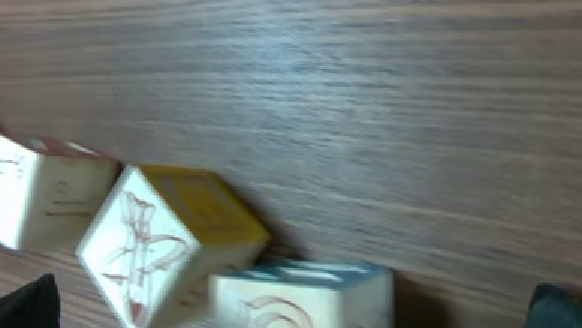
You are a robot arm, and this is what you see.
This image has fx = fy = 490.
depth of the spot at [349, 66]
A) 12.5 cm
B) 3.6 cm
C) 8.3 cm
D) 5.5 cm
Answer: A
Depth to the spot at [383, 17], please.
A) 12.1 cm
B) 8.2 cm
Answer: A
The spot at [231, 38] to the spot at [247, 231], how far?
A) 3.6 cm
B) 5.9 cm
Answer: B
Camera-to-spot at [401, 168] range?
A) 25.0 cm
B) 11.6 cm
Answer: B
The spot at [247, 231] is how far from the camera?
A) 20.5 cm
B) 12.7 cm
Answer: B
